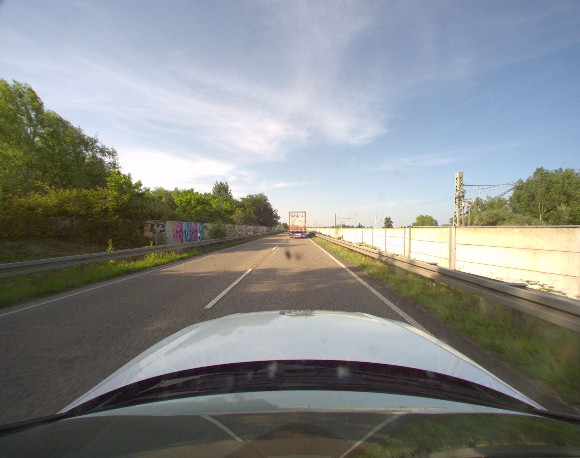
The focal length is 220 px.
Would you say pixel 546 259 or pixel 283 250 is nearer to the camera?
pixel 546 259

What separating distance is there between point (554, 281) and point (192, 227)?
71.7 ft

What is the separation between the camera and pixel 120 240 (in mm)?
12404

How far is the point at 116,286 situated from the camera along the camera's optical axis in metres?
5.88

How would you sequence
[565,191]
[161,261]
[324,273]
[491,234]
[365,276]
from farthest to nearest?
1. [565,191]
2. [491,234]
3. [161,261]
4. [324,273]
5. [365,276]

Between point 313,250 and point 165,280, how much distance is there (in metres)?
10.2

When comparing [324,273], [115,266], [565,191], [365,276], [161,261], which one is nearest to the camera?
[365,276]

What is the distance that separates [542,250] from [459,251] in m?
3.54

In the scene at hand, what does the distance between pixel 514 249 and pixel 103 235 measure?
21.6 m

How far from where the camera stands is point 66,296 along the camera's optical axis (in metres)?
5.06

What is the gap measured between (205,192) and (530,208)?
72533 millimetres

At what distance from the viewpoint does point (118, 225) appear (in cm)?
1229

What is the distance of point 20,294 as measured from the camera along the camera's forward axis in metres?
4.72

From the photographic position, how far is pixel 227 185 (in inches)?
2559

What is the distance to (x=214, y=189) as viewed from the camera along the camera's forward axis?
64.3 meters

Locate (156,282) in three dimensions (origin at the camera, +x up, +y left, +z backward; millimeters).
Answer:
(-1583, 4013, -6307)

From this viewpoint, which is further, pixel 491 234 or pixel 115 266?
pixel 491 234

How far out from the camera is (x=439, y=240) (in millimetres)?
14812

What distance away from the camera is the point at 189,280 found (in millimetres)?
6465

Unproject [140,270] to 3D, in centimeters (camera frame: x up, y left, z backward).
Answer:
(-157, 576, -815)

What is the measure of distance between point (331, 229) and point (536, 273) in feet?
178

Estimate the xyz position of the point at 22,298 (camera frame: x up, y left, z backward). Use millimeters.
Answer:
(-1500, 5846, -4679)

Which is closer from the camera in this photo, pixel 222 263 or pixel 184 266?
pixel 184 266
